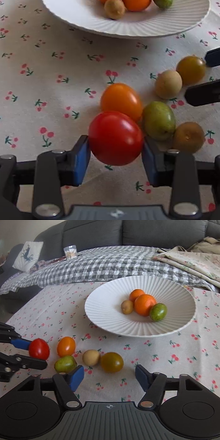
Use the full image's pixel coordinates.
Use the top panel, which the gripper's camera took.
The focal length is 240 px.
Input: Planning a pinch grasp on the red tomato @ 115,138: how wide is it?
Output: 3.3 cm
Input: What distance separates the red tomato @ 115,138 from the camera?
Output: 13.0 cm
